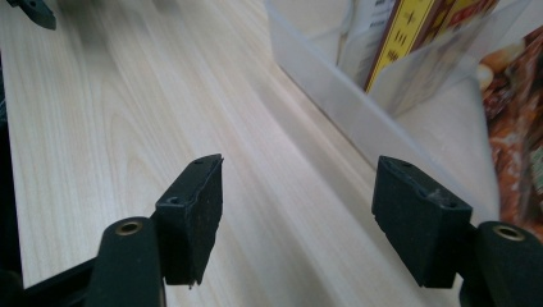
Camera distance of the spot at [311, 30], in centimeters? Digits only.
25.0
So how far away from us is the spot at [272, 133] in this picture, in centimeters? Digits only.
19.3
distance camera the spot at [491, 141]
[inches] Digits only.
7.4
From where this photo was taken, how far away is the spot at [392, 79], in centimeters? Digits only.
14.9
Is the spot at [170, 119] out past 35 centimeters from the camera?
Nope.
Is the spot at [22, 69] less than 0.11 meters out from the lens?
Nope.
